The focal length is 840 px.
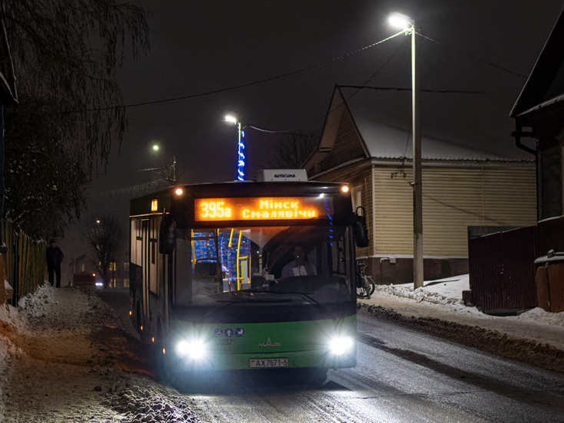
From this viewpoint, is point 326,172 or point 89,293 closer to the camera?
point 89,293

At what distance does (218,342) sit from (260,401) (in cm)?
110

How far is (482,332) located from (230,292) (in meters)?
8.03

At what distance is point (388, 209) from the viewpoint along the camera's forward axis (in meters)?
35.8

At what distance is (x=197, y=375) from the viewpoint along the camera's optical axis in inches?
422

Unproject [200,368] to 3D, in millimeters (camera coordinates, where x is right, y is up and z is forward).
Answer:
(-1026, -1963, 10633)

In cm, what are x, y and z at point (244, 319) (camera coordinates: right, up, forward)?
(-47, -136, 1071)

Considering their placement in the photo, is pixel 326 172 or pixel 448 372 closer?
pixel 448 372

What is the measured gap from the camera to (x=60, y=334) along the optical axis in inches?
656

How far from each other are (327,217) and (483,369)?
332 cm

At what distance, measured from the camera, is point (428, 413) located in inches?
351

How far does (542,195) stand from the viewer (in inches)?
896

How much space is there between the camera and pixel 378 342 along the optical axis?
1564cm

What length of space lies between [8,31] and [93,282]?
116ft

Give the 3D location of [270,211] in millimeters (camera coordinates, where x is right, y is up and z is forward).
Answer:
(-149, -4, 11253)

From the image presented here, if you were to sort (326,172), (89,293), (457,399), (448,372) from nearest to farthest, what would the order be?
(457,399) → (448,372) → (89,293) → (326,172)

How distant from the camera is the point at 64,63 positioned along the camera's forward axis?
20.5 meters

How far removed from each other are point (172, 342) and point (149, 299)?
2.56 m

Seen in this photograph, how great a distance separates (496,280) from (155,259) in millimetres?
13892

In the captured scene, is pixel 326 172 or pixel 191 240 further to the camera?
pixel 326 172

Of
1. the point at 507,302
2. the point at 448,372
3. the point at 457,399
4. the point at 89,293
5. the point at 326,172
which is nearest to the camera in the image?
the point at 457,399

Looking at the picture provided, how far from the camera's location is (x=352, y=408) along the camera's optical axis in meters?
9.29

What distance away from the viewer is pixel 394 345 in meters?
15.2
